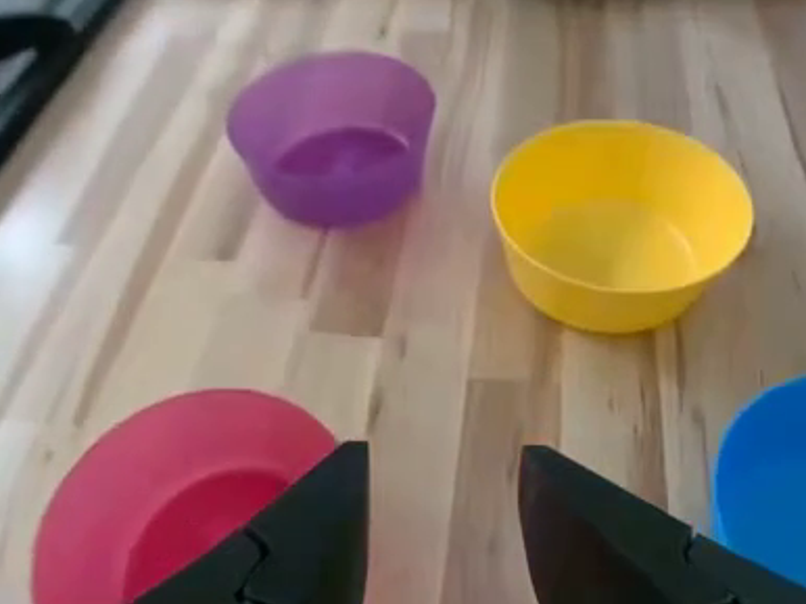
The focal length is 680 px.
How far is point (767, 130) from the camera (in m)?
0.41
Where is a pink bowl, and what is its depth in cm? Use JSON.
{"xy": [201, 458], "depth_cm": 29.5}
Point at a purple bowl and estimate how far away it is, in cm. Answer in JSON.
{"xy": [330, 118], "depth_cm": 44.0}
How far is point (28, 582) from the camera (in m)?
0.28
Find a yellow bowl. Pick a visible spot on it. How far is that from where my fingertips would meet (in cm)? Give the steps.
Where the fingertips would meet: at (452, 487), depth ~ 11.0 cm
Yellow bowl: at (623, 212), depth ~ 37.1 cm
Ahead = object depth - fingertip depth = 37.1 - 11.0 = 26.1 cm
Right of the fingertips ~ 11.8 cm
Down from the fingertips ~ -10.5 cm
Straight-line distance = sqrt(ahead**2 + right**2 + down**2) = sqrt(26.1**2 + 11.8**2 + (-10.5)**2) = 30.5 cm
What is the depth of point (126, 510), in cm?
28.0
